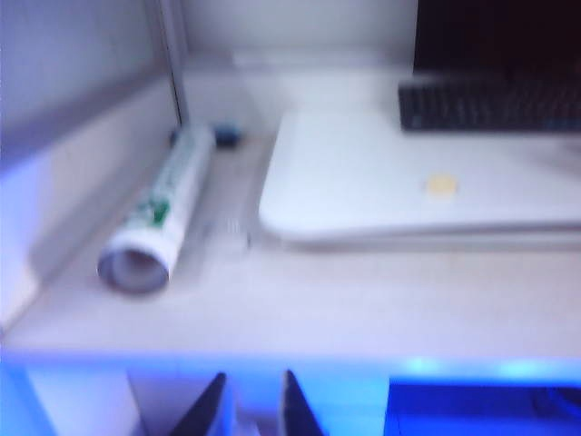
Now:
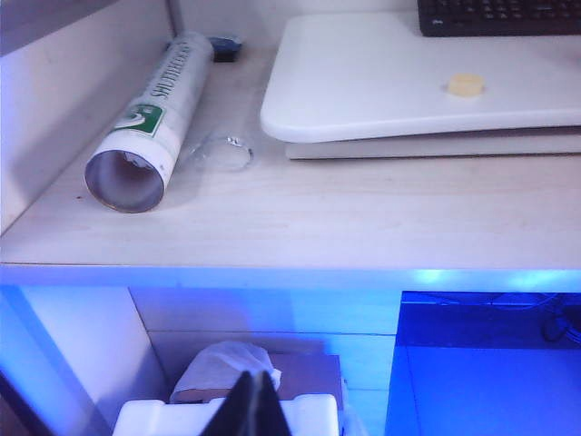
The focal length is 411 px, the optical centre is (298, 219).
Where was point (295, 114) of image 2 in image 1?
[290, 210]
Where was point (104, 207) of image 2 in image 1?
[113, 290]
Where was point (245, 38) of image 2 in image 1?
[244, 128]
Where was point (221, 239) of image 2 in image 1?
[220, 329]
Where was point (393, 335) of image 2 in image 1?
[382, 415]
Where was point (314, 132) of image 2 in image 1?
[307, 227]
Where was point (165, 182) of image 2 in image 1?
[170, 270]
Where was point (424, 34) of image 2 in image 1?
[405, 129]
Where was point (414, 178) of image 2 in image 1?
[398, 269]
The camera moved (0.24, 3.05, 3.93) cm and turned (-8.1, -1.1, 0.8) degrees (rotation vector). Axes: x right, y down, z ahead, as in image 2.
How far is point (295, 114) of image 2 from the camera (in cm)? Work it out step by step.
Match in image 1: (290, 210)
Lens distortion: small
Corrected for the turn = (290, 210) rotated by (8.1, 1.1, -0.8) degrees = (297, 151)
Parallax in y = 151 − 114 = 37 px
Pixels from centre = 151 − 219 = -68 px
Depth = (focal length × move down − pixels from centre × move ahead) / parallax = (411 × 3.05 − (-68) × 3.93) / 37 = (1253.55 − (-267.24)) / 37 = 1520.79 / 37 = 41.1 cm
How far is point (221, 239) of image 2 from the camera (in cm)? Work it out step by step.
Match in image 1: (220, 329)
Lens distortion: small
Corrected for the turn = (220, 329) rotated by (8.1, 1.1, -0.8) degrees = (231, 269)
Parallax in y = 269 − 239 = 30 px
Pixels from centre = 269 − 219 = 50 px
Depth = (focal length × move down − pixels from centre × move ahead) / parallax = (411 × 3.05 − 50 × 3.93) / 30 = (1253.55 − 196.5) / 30 = 1057.05 / 30 = 35.2 cm
